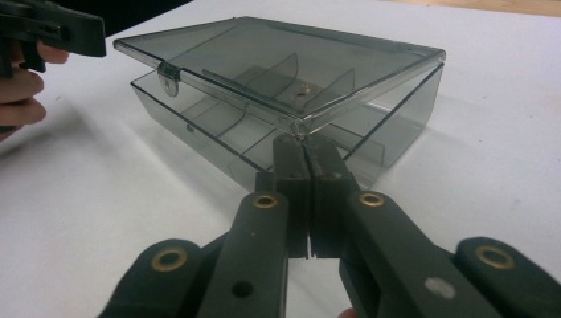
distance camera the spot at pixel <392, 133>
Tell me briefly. The depth is 0.150 m.
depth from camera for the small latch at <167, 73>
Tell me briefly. Around 0.189 m.
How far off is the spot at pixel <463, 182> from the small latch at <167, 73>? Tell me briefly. They're about 0.191 m apart.
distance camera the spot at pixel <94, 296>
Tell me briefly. It's 0.147 m away.
